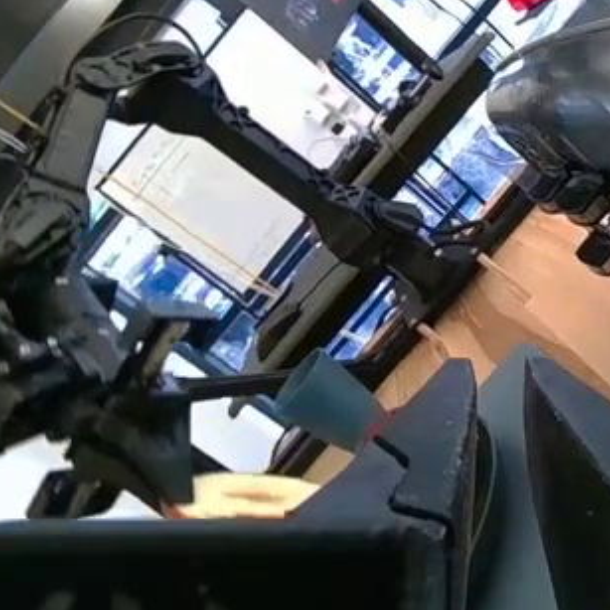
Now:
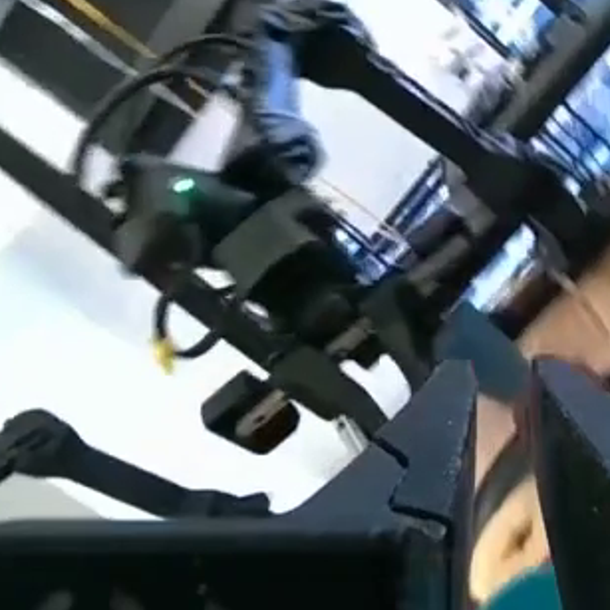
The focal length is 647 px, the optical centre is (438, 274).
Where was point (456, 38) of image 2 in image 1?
[328, 94]
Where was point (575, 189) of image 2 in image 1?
[431, 240]
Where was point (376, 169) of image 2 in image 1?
[251, 222]
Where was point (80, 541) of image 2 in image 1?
on the gripper
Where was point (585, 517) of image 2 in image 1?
on the gripper
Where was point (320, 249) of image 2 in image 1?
moved
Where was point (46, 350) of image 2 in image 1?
out of view
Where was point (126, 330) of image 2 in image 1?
out of view
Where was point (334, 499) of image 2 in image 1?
on the gripper
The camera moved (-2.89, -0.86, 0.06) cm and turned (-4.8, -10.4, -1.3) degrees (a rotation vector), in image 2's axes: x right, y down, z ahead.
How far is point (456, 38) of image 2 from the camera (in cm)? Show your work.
Same point in image 1: (328, 94)
Lens distortion: small
Without the rotation = (328, 94) rotated by (4.8, 10.4, 1.3) degrees = (450, 36)
Parallax in x = 450 - 456 = -6 px, too small to triangulate
Estimated depth ≈ 303.6 cm
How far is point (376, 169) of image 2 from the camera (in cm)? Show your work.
Same point in image 1: (251, 222)
Lens distortion: small
Without the rotation = (251, 222) rotated by (4.8, 10.4, 1.3) degrees = (374, 167)
Parallax in x = 374 - 376 = -2 px, too small to triangulate
Estimated depth ≈ 315.6 cm
